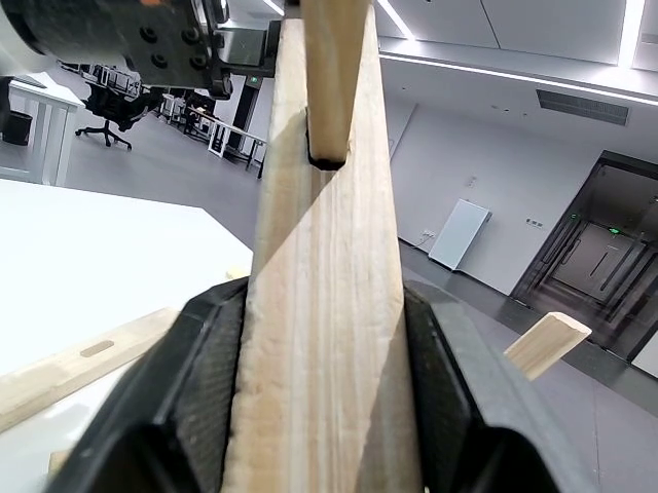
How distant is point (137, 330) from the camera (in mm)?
344

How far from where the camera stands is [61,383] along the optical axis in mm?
258

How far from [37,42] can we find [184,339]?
204 millimetres

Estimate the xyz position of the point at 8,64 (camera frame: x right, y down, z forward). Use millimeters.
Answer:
(-177, -112, 167)

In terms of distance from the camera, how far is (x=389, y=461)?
0.068 meters

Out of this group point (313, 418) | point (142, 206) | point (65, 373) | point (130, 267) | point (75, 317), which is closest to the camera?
point (313, 418)

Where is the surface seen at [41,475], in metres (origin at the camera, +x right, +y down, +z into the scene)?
(-0.199, 0.146, 0.211)

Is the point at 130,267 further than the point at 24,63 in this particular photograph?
Yes

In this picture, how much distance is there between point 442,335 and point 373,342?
0.018m

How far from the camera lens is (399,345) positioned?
80mm

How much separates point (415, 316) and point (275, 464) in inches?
1.83

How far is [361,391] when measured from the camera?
0.244 feet

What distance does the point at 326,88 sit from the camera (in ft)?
0.250

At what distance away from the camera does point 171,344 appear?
6.5 centimetres

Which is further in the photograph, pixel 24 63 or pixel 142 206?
pixel 142 206

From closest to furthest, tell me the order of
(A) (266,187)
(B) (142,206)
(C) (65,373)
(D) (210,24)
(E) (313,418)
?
(E) (313,418) < (A) (266,187) < (D) (210,24) < (C) (65,373) < (B) (142,206)

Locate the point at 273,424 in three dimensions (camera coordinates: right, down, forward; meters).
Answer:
(-0.012, 0.036, 0.070)

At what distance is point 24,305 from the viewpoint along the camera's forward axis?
32.7cm

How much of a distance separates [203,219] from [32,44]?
638 millimetres

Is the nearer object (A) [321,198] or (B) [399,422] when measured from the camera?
(B) [399,422]

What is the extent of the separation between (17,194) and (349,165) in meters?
0.680

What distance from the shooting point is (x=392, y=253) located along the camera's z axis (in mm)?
90

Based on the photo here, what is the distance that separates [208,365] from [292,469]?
0.029 metres
